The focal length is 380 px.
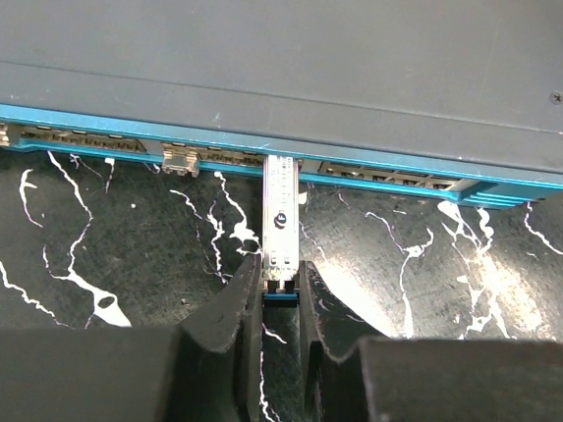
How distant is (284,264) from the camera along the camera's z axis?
0.139 m

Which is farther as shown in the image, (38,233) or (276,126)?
(38,233)

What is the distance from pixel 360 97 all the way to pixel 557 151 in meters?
0.077

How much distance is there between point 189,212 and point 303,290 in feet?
0.249

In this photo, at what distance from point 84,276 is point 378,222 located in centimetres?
13.4

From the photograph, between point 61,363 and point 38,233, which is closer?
point 61,363

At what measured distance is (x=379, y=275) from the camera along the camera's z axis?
17.2 centimetres

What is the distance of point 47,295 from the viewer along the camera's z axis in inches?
6.48

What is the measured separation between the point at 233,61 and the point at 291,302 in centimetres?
9.2

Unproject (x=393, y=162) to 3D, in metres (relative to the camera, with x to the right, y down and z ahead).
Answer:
(0.041, -0.018, 0.138)

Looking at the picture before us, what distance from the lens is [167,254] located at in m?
0.170

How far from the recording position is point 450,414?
3.0cm

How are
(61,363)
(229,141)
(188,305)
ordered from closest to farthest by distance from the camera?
(61,363)
(229,141)
(188,305)

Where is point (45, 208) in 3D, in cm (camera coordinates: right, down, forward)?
(-10.6, -0.1, 17.2)

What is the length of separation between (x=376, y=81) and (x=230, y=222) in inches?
3.36

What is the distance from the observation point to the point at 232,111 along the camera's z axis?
0.139 meters

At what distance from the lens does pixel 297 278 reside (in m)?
0.139

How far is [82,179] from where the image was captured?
176 millimetres

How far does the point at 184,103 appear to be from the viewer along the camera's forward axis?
0.457 feet

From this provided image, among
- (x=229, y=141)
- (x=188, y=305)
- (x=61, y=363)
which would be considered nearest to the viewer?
(x=61, y=363)

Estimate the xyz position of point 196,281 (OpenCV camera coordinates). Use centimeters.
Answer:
(-3.7, 3.1, 16.8)

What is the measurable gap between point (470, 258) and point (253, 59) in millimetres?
129
